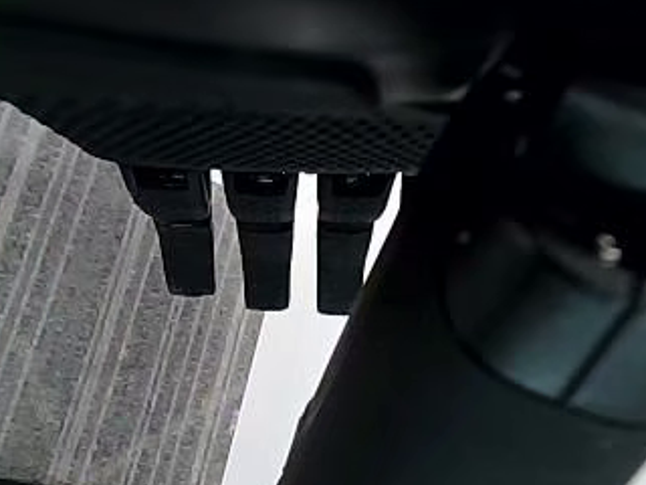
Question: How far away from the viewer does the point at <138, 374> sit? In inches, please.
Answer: 23.4 inches, roughly.

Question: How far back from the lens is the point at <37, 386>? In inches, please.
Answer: Approximately 21.7 inches.

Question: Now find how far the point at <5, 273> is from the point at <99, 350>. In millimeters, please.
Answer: About 111 millimeters apart.

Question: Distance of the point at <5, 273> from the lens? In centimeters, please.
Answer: Close to 57.0 centimeters.

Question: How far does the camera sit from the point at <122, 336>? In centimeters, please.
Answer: 59.7 centimeters from the camera.

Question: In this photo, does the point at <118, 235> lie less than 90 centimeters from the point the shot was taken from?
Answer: yes

